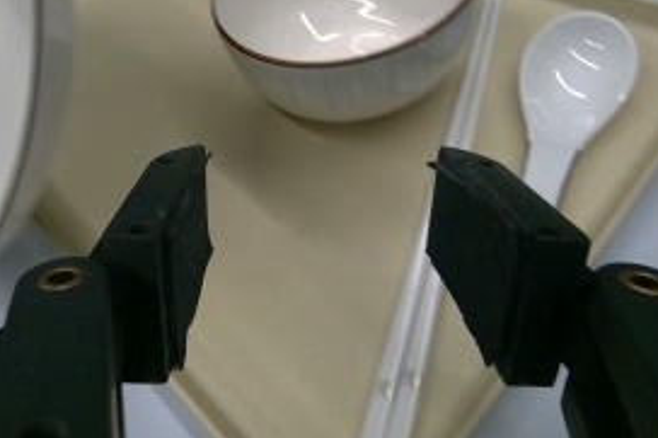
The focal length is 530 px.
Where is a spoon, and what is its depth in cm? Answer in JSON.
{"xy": [579, 61], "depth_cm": 26.5}
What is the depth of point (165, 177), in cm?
9.1
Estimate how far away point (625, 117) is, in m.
0.25
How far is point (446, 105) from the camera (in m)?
0.29
